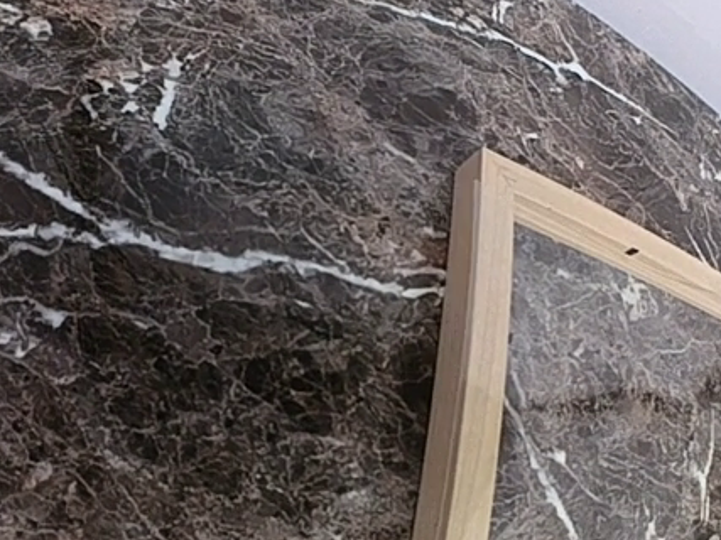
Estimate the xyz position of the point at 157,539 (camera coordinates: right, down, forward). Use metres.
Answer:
(-0.067, 0.090, 0.171)

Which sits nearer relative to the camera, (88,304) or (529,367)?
(88,304)

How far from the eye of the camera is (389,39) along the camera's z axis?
296 millimetres

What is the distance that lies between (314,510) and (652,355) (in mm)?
211

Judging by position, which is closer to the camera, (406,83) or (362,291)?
(362,291)

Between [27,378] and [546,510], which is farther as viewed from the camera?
[546,510]

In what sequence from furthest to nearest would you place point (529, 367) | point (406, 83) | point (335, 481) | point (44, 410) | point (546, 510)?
point (406, 83)
point (529, 367)
point (546, 510)
point (335, 481)
point (44, 410)

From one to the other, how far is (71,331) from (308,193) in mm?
111

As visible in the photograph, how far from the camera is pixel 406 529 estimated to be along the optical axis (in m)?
0.207

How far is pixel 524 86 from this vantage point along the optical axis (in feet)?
1.083

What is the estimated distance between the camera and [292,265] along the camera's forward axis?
0.746 feet

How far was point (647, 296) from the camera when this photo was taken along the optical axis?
0.312 m

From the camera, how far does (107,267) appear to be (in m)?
0.196

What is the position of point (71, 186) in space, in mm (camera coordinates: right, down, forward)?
(-110, -33, 200)

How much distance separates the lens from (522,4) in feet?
1.206

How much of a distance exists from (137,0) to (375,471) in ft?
0.774

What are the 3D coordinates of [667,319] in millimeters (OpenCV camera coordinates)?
(185, 29, 314)

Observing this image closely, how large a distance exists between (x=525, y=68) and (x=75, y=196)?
0.271 m

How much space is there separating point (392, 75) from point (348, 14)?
0.044 metres

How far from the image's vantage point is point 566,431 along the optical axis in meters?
0.254

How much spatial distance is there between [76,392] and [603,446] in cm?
23.7

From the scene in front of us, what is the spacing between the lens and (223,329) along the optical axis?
207 mm

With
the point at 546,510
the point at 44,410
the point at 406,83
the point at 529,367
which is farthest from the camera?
the point at 406,83
